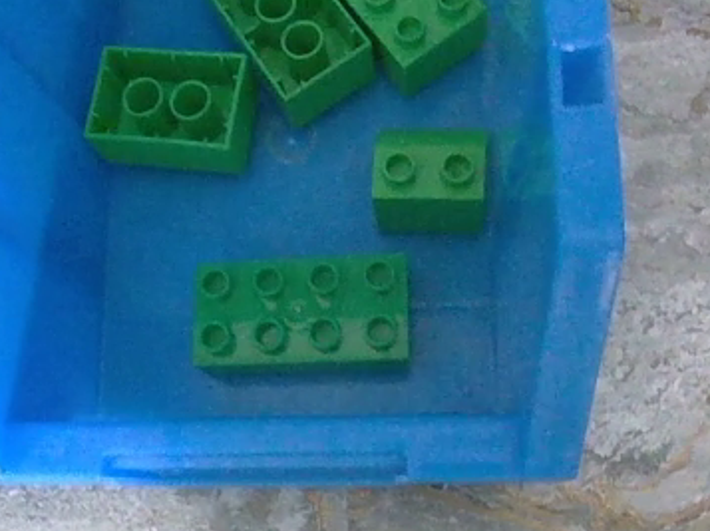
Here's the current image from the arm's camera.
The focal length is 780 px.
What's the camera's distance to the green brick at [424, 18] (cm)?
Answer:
23.7 centimeters.
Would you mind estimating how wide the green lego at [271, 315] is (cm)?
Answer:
My estimate is 3.2 centimeters.
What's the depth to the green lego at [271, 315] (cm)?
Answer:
22.9 centimeters from the camera.
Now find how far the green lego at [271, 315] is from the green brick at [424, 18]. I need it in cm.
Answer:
approx 10.3 centimeters
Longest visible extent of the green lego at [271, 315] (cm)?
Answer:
around 6.3 centimeters
